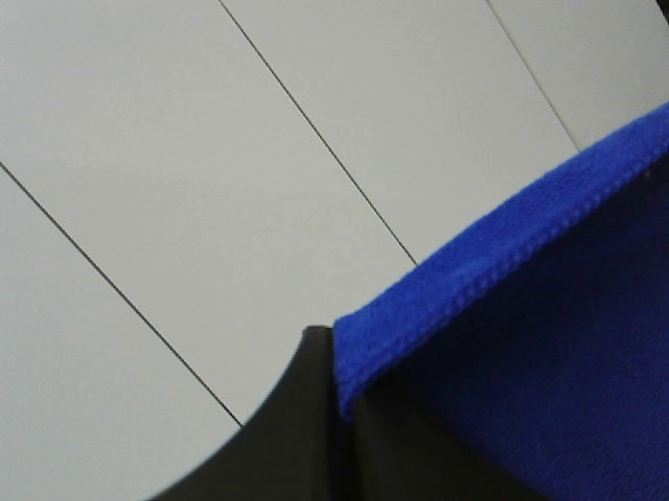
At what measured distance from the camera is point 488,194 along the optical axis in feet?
3.28

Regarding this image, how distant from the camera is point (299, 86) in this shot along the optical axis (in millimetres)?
882

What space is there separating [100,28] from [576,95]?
0.88 m

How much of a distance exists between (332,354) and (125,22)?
0.81 meters

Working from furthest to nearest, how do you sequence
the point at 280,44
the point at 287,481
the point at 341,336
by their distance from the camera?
the point at 280,44 > the point at 341,336 > the point at 287,481

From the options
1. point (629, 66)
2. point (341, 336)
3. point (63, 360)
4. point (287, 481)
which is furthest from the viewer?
point (629, 66)

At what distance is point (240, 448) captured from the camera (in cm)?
7.1

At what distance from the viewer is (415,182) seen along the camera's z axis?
954 millimetres

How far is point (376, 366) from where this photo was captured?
0.09 meters

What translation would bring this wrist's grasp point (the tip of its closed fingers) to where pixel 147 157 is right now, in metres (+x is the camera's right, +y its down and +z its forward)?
(-0.284, -0.141, 0.678)

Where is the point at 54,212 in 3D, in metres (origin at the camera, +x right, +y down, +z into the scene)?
(-0.403, -0.022, 0.755)

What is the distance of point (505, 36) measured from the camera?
990 mm

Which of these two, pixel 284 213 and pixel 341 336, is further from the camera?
pixel 284 213

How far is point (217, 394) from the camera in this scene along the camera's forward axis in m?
0.85

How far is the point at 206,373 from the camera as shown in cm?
83.5

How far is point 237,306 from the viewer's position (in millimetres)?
855

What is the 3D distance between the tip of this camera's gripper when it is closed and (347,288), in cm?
80.3

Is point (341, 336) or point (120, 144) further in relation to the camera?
point (120, 144)

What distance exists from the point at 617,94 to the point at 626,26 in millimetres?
142

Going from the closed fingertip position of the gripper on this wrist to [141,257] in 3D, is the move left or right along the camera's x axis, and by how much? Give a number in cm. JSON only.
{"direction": "left", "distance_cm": 29.5}

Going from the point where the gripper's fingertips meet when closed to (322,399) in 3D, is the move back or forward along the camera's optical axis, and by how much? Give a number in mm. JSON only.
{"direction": "back", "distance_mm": 36}

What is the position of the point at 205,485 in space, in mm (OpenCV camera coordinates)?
(-15, 30, 61)

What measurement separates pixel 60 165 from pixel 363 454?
0.80 meters

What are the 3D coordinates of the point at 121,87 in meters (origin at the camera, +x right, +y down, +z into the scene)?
(-0.316, -0.211, 0.780)

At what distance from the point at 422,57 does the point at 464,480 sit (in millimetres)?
957

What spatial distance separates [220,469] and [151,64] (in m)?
0.82
